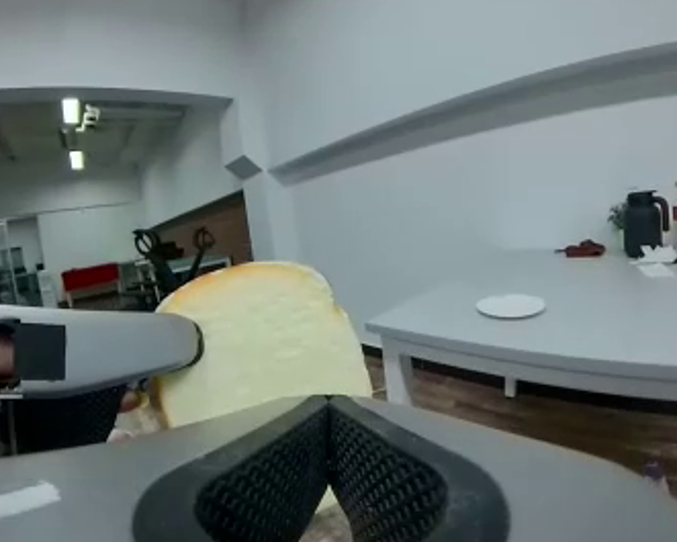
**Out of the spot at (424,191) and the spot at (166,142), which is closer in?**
the spot at (424,191)

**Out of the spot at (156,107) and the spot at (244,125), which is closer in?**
the spot at (244,125)

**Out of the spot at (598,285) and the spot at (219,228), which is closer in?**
the spot at (598,285)

